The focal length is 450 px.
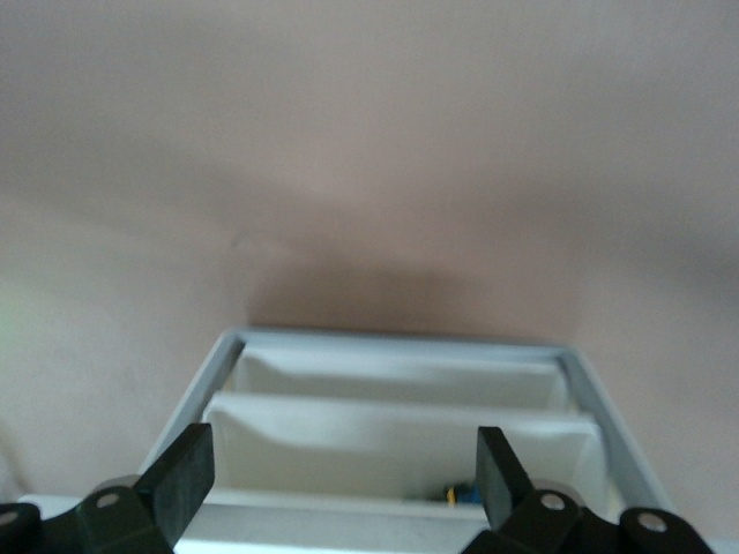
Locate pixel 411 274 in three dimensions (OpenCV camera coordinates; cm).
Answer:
(2.9, -0.6, 33.5)

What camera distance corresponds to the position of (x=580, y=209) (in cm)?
29.9

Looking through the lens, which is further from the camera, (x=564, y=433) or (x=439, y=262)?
(x=439, y=262)

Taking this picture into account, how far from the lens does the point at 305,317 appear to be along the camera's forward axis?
36.3 cm

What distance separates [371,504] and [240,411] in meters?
0.11

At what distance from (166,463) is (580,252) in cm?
28.7

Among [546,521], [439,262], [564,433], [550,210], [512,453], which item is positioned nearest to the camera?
[546,521]

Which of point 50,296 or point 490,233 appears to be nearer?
point 490,233

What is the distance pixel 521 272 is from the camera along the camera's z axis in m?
0.33

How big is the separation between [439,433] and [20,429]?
45.4 cm

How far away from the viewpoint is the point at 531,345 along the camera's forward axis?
1.150 ft

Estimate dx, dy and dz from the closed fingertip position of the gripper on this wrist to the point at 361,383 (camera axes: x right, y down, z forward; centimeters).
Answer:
(0.1, 1.9, 19.2)

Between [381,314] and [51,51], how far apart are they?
0.925 feet

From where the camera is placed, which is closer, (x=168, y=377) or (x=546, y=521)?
(x=546, y=521)

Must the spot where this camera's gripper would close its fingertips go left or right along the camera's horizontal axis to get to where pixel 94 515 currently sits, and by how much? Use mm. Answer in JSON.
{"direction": "left", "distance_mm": 53}

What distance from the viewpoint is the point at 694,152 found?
0.28 m

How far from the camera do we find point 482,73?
0.27 m

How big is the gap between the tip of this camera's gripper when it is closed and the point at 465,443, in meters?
0.16

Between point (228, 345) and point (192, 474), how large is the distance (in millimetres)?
222

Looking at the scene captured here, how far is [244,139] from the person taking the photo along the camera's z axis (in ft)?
0.98

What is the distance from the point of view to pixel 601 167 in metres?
0.28

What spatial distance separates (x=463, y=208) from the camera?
1.006 feet

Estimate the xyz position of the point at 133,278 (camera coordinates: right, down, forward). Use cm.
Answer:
(-19.4, -0.3, 36.0)

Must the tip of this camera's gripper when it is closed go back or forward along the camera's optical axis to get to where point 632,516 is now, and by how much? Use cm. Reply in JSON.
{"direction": "back", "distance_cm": 6.6}

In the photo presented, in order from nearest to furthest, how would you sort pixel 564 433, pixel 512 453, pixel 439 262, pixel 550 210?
pixel 512 453, pixel 564 433, pixel 550 210, pixel 439 262

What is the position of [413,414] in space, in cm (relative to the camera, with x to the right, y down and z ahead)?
(2.7, 8.7, 29.2)

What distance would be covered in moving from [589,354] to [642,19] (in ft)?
0.76
